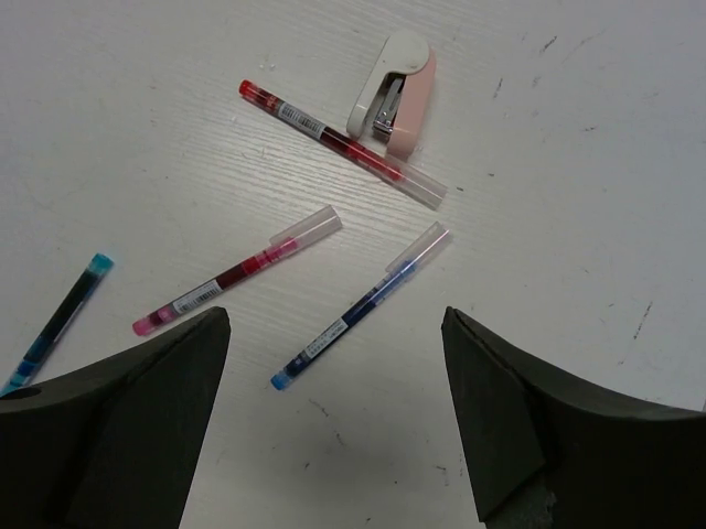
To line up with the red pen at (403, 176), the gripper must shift right.
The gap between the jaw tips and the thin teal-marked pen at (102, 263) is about 0.186 meters.
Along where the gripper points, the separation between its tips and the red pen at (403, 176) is 0.129 meters.
